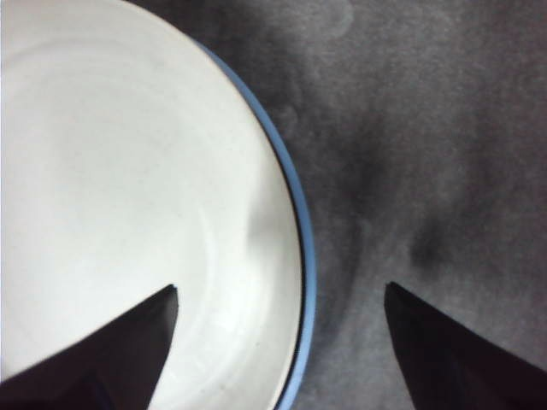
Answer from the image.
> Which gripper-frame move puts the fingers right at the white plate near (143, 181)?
Move the gripper 6.2 cm to the left, 1.9 cm up and 6.0 cm forward.
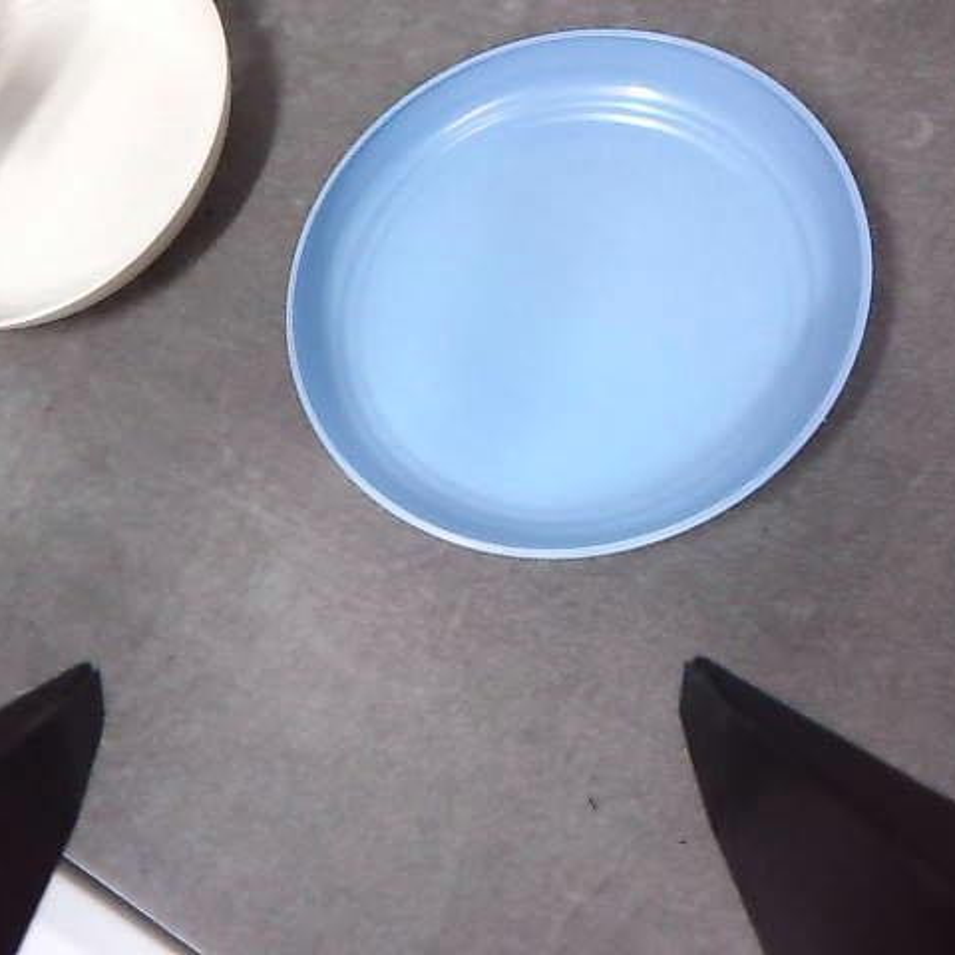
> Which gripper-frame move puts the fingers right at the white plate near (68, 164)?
Move the gripper 14.7 cm to the left, 5.6 cm up and 32.9 cm forward.
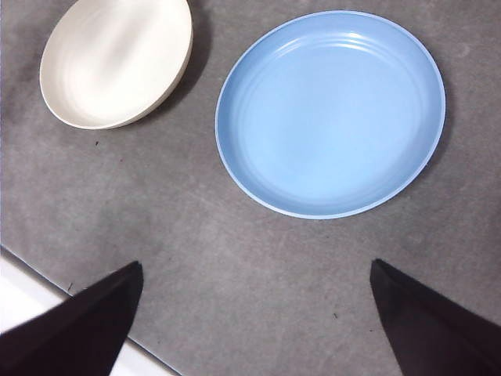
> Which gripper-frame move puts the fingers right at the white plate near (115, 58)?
Move the gripper 16.7 cm to the left, 6.2 cm up and 34.1 cm forward.
